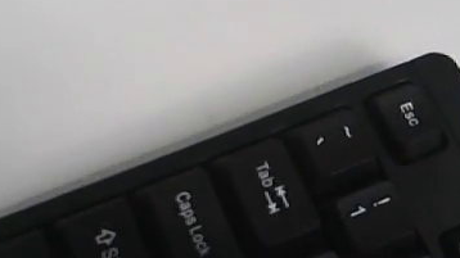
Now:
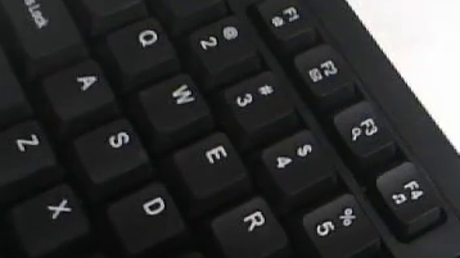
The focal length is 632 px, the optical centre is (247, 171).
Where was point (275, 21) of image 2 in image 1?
out of view
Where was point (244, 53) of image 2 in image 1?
out of view
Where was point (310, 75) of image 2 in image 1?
out of view
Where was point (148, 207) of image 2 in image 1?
out of view
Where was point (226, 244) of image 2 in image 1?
out of view
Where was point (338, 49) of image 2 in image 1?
out of view
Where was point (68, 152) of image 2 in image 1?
out of view
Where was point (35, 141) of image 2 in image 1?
out of view
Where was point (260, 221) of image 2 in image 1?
out of view
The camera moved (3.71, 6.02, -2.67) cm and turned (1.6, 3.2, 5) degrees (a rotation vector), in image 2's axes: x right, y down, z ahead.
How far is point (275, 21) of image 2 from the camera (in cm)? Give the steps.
In image 1: out of view, so can't triangulate
Depth ≈ 16.7 cm
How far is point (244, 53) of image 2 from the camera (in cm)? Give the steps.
In image 1: out of view, so can't triangulate
Depth ≈ 16.3 cm
